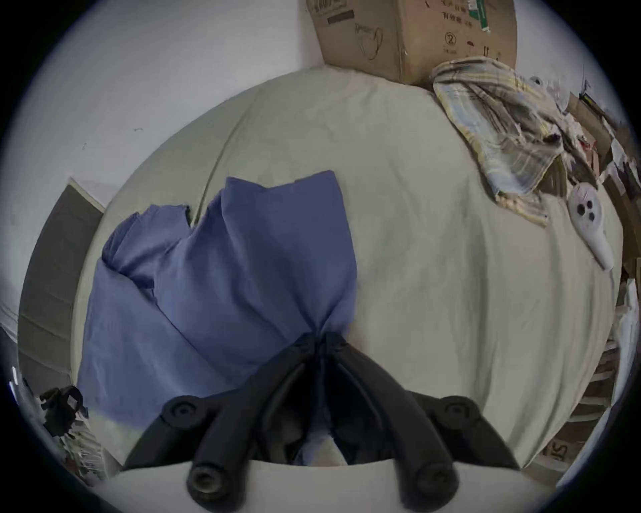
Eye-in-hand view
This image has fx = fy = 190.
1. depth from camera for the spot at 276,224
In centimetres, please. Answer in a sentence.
Relative to the camera, the spot at 276,224 sits at a depth of 15.4 centimetres.
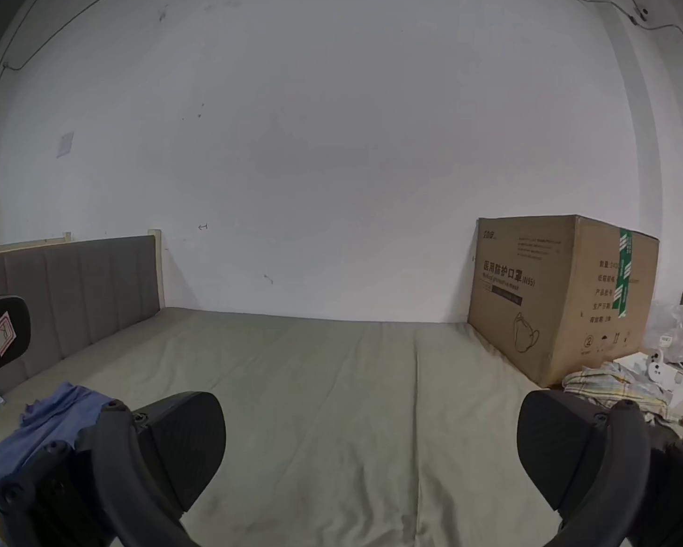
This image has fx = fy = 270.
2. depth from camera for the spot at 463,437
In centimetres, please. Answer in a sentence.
Relative to the camera, the spot at 463,437 sits at a depth of 43.3 centimetres.
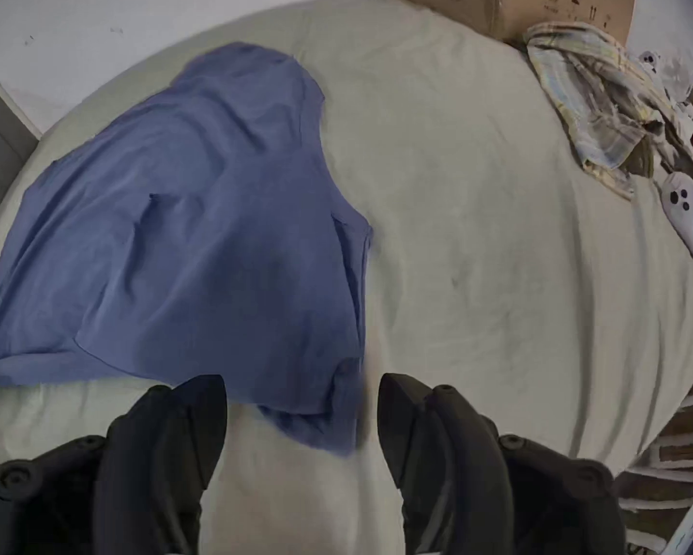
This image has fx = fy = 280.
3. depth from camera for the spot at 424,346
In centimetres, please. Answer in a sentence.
Relative to the camera, the spot at 424,346 sits at a depth of 14.5 centimetres.
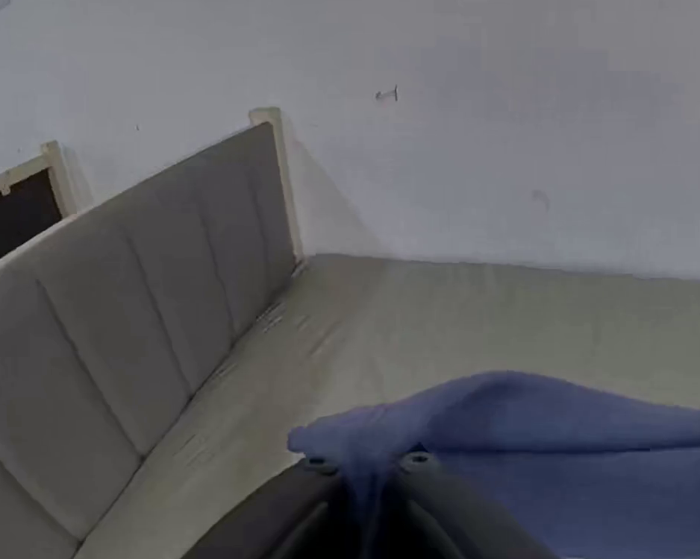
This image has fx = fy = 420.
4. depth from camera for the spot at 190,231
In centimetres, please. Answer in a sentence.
Relative to the camera, the spot at 190,231 sits at a depth of 66.6 centimetres.
